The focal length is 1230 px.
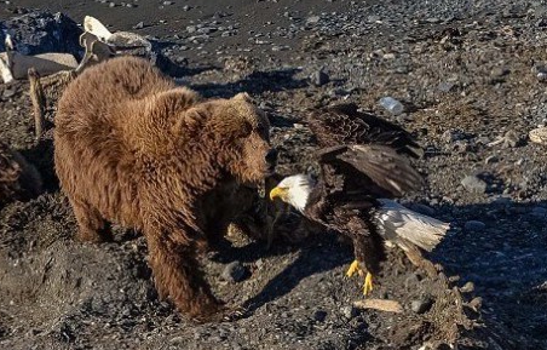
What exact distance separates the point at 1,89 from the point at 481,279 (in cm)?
544

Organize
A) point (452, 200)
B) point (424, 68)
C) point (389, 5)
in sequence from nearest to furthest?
point (452, 200), point (424, 68), point (389, 5)

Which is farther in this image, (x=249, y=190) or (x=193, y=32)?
(x=193, y=32)

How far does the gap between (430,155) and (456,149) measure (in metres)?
0.25

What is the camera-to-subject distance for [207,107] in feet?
26.3

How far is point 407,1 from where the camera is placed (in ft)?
49.6

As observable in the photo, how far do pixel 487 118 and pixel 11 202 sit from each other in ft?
14.3

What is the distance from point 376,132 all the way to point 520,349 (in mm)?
1787

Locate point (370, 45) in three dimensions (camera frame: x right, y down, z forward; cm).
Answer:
(106, -141, 1345)

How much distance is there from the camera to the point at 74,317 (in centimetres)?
831

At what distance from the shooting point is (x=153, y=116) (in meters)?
8.16

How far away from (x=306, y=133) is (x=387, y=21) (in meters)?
4.01

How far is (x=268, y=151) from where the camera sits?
774 centimetres

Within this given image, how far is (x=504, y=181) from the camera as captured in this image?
33.2 feet

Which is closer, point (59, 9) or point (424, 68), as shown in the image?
point (424, 68)

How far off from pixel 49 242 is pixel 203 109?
80.1 inches

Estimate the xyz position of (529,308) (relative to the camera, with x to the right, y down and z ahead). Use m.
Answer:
(1.72, 0.90, 8.33)

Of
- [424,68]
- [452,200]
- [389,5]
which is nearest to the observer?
[452,200]

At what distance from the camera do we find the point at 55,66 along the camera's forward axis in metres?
12.2

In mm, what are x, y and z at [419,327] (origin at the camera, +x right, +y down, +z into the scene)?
(905, 946, 7665)

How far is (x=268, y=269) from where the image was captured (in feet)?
28.8

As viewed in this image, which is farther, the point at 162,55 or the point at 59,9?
the point at 59,9

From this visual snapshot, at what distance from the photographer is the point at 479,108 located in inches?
453
